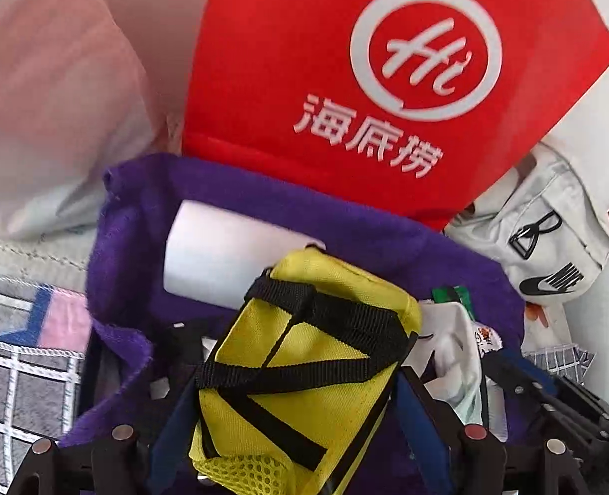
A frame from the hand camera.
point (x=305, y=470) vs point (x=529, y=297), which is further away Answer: Point (x=529, y=297) is more distant.
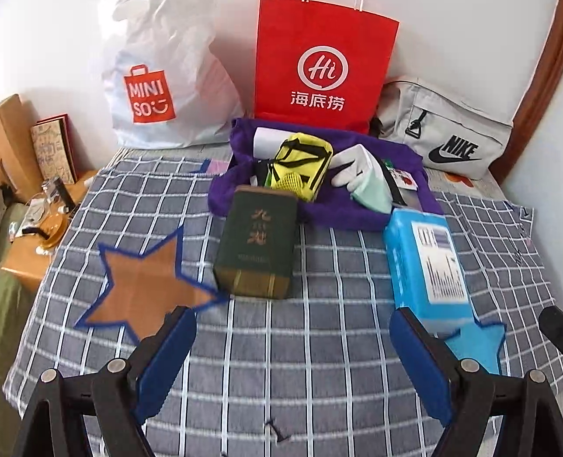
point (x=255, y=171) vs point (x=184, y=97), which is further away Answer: Point (x=255, y=171) is more distant.
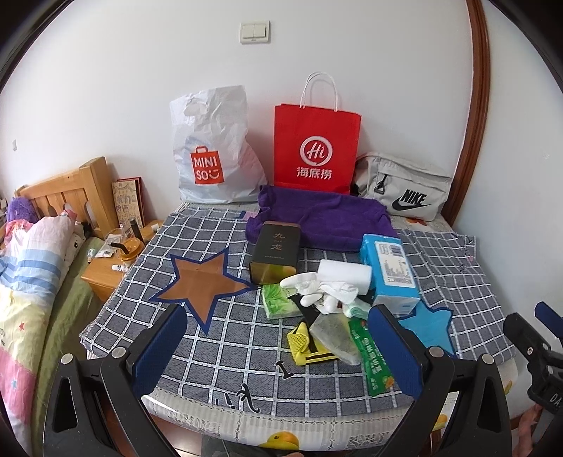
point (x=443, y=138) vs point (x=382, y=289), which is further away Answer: Point (x=443, y=138) is more distant.
